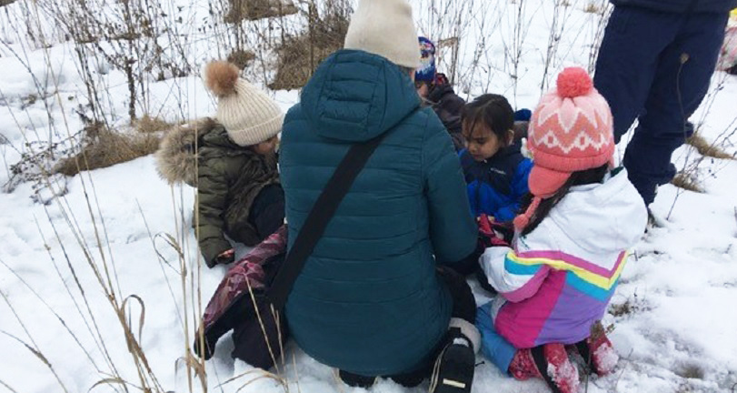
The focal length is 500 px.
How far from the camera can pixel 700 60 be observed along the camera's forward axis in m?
2.08

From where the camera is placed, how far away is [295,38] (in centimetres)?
428

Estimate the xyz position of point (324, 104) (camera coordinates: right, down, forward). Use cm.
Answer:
(-12, -26, 143)

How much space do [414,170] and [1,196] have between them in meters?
2.62

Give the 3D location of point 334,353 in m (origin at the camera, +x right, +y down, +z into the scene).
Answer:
(-0.11, 0.52, 1.66)

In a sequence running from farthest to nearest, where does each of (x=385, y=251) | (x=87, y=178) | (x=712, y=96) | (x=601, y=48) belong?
(x=712, y=96), (x=87, y=178), (x=601, y=48), (x=385, y=251)

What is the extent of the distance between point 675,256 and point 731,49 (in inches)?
102

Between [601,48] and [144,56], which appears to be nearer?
[601,48]

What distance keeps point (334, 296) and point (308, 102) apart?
1.97 ft

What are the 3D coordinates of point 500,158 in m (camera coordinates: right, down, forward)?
(0.60, -0.17, 2.29)

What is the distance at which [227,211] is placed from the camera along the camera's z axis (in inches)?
98.8

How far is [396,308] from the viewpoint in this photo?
160cm

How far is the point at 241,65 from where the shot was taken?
413cm

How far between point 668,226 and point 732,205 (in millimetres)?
443

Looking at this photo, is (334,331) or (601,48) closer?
(334,331)

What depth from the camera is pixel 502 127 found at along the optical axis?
218 cm

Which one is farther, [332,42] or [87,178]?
[332,42]

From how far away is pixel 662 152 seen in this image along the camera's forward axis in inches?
91.2

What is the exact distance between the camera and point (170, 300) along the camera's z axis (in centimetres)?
220

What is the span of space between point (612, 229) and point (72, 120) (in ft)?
11.5

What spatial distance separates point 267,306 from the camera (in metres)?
1.76

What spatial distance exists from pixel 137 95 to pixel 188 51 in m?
0.67

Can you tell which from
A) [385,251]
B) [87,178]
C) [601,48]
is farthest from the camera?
[87,178]
